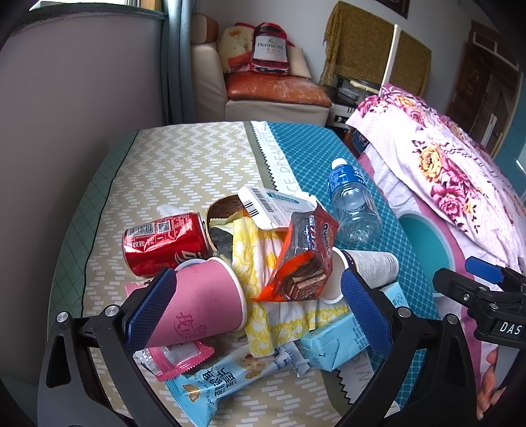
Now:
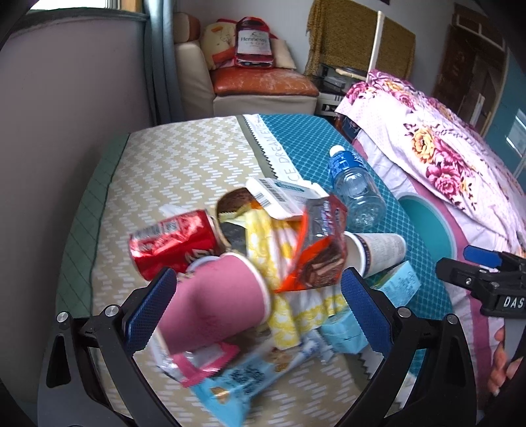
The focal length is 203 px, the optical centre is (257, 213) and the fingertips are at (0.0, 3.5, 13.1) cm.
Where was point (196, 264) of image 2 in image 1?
[182, 265]
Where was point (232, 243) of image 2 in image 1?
[220, 248]
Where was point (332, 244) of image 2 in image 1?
[314, 259]
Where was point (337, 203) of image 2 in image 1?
[326, 218]
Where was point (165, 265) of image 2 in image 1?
[155, 263]
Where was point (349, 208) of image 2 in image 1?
[343, 223]
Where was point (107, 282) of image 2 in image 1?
[101, 273]
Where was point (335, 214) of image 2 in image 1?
[323, 229]
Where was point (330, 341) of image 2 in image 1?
[306, 355]
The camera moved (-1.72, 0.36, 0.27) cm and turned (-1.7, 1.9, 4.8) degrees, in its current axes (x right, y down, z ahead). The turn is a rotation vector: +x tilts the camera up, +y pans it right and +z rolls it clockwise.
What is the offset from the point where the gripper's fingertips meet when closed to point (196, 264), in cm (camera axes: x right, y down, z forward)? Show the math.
Match in image 1: (182, 265)
Lens distortion: too large to triangulate
Estimated depth: about 18.6 cm
Right of the camera: about -5.9 cm
Down from the camera: about 4.9 cm
From the fingertips = (right, down, depth) - fingertips = (-5.9, 4.9, 18.6) - (0.0, 3.5, 13.1) = (-5.9, 1.4, 5.5) cm
Between the fingers? no
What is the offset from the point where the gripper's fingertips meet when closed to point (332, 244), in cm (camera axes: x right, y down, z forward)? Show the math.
Match in image 1: (314, 259)
Lens distortion: too large to triangulate
Estimated depth: about 14.8 cm
Right of the camera: about 5.8 cm
Down from the camera: about 2.4 cm
From the fingertips = (right, down, depth) - fingertips = (5.8, 2.4, 14.8) - (0.0, 3.5, 13.1) = (5.8, -1.1, 1.7) cm
Between the fingers? no
